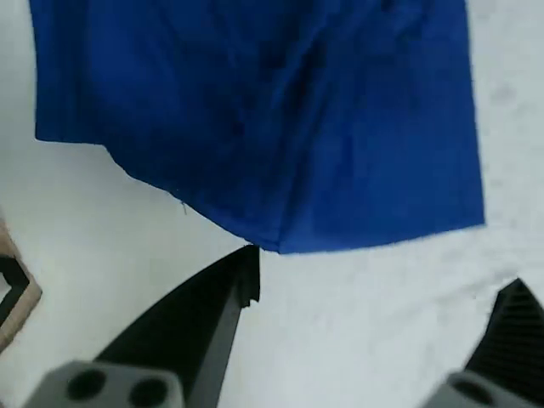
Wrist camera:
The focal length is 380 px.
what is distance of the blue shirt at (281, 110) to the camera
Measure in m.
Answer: 0.171 m.
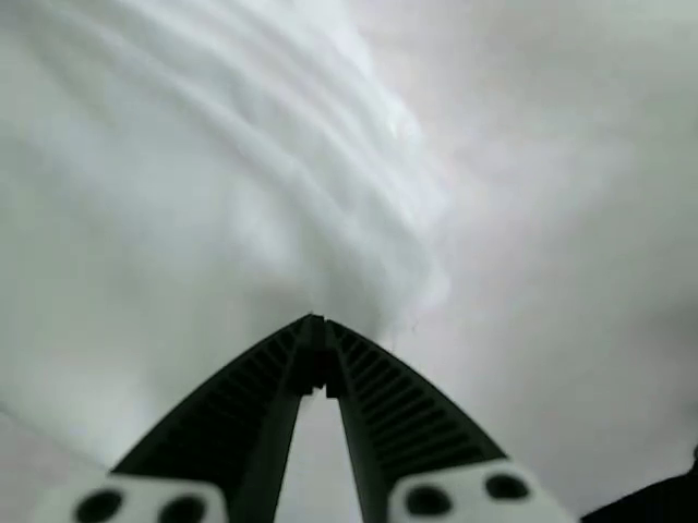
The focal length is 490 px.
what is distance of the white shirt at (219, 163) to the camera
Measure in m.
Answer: 0.148 m.
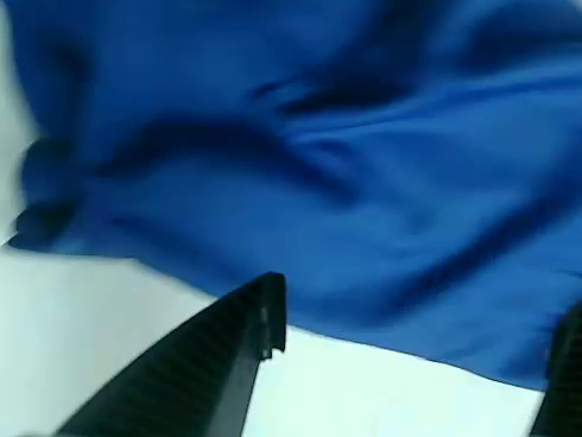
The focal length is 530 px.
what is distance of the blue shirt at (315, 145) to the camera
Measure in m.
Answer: 0.208 m.
